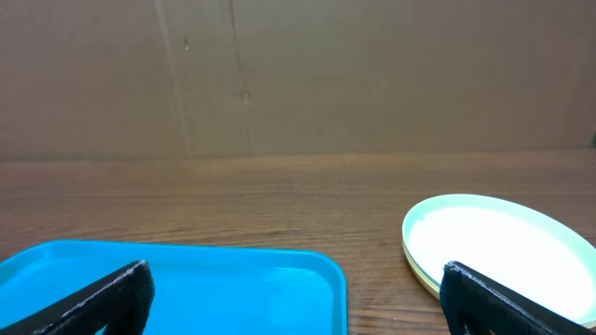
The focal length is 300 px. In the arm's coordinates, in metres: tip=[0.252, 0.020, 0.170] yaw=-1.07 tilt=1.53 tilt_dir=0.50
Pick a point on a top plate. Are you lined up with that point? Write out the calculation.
Top plate: pixel (479, 231)
Where the gripper would land if lowered vertically: below the image
Error right in the image ≈ 0.214 m
Error up in the image ≈ 0.226 m
Image right, in the arm's axes = (cos(yaw), sin(yaw)) = (cos(-1.07), sin(-1.07)) = (0.480, -0.877)
Image up, in the arm's axes = (-sin(yaw), cos(yaw)) = (0.877, 0.480)
Move = error right × image right + error up × image up = 0.214 × (0.480, -0.877) + 0.226 × (0.877, 0.480) = (0.301, -0.079) m
New position = tip + move = (0.252, 0.020) + (0.301, -0.079) = (0.553, -0.059) m
Length of the move = √(0.301² + (-0.079)²) = 0.311 m
Lined up (within 0.02 m)? 0.311 ≥ 0.02, so no
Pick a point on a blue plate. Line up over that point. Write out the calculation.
Blue plate: pixel (233, 289)
Where the gripper would land if lowered vertically: below the image
Error right in the image ≈ -0.080 m
Error up in the image ≈ 0.159 m
Image right, in the arm's axes = (cos(yaw), sin(yaw)) = (cos(-1.07), sin(-1.07)) = (0.480, -0.877)
Image up, in the arm's axes = (-sin(yaw), cos(yaw)) = (0.877, 0.480)
Move = error right × image right + error up × image up = -0.080 × (0.480, -0.877) + 0.159 × (0.877, 0.480) = (0.101, 0.146) m
New position = tip + move = (0.252, 0.020) + (0.101, 0.146) = (0.353, 0.166) m
Length of the move = √(0.101² + 0.146²) = 0.178 m
Already lined up (within 0.02 m)? 0.178 ≥ 0.02, so no
